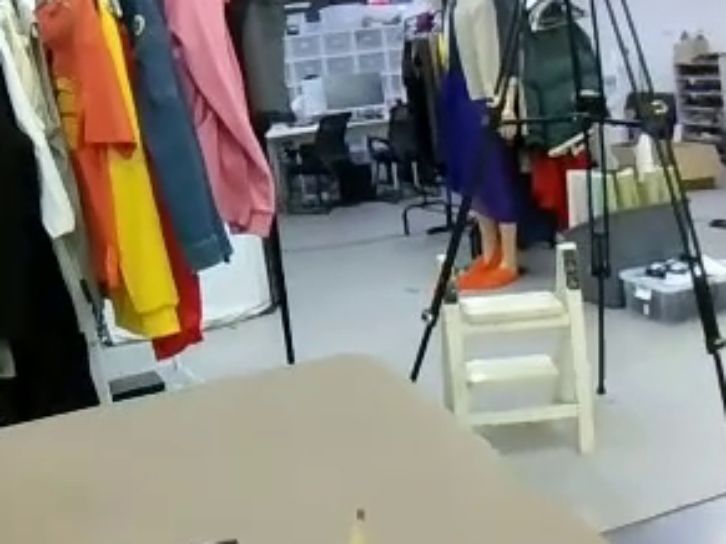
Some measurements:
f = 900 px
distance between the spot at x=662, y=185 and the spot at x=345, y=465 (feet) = 13
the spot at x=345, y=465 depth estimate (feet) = 2
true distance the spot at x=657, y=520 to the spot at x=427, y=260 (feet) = 10
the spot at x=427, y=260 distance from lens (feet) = 17
